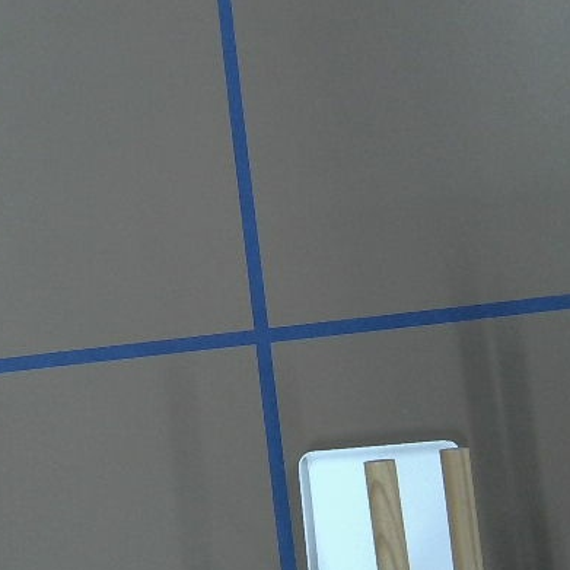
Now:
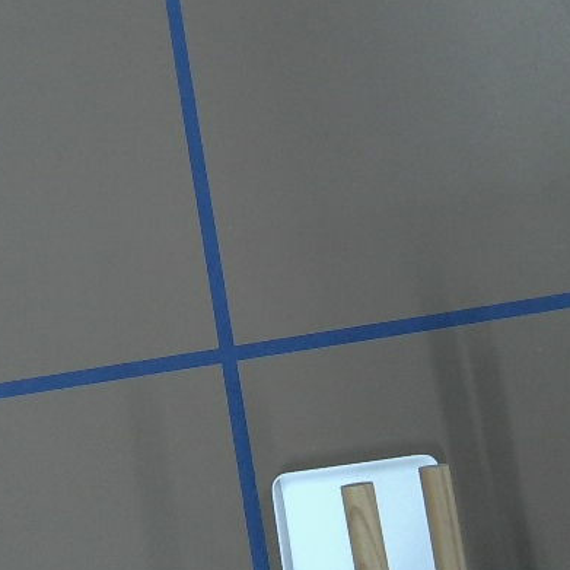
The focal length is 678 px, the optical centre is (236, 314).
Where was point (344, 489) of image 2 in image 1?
[367, 464]
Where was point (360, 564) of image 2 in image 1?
[379, 535]
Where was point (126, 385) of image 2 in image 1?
[164, 361]
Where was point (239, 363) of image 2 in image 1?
[273, 345]
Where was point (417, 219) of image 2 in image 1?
[452, 213]
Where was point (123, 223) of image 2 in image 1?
[167, 207]
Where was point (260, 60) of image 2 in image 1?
[305, 53]
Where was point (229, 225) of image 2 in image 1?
[268, 212]
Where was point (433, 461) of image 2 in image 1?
[455, 445]
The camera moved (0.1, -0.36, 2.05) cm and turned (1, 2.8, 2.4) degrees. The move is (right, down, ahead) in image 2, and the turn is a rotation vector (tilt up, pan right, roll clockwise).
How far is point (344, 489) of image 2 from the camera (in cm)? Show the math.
Match in image 1: (367, 464)
Lens distortion: small
With the camera's turn undone = (367, 464) rotated by (-1, -2.8, -2.4) degrees = (340, 470)
Parallax in y = 470 - 489 = -19 px
Pixels from centre = 470 - 314 = 156 px
Depth = (focal length * move down - pixels from centre * move ahead) / parallax = (678 * (-0.36) - 156 * 2.05) / (-19) = (-244.08 - 319.8) / (-19) = -563.88 / (-19) = 29.7 cm
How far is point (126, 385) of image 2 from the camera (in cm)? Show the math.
Match in image 1: (164, 361)
Lens distortion: small
With the camera's turn undone = (164, 361) rotated by (-1, -2.8, -2.4) degrees = (132, 377)
Parallax in y = 377 - 385 = -8 px, too small to triangulate
Depth by eye ~ 44.4 cm
